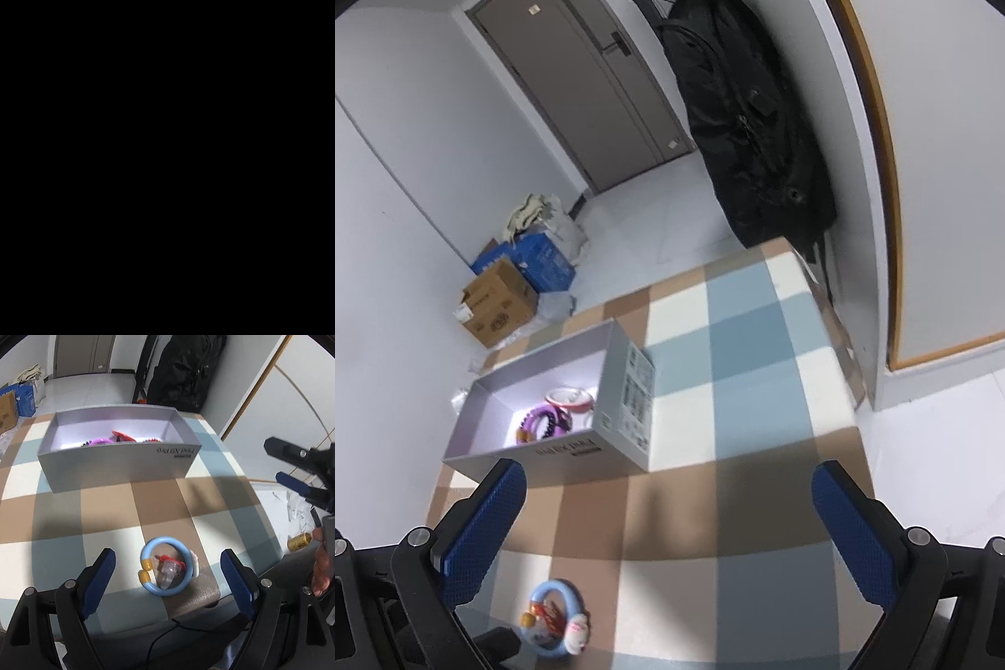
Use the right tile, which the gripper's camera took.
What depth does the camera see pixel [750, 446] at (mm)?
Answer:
Approx. 201 mm.
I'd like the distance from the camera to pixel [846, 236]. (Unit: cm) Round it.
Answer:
Approx. 46 cm.
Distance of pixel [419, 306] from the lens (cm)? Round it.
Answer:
Approx. 104 cm.
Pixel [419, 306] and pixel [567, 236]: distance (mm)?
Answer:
Approx. 821 mm.
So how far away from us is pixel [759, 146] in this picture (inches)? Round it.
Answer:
Approx. 15 in.
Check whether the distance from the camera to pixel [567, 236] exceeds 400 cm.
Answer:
No.
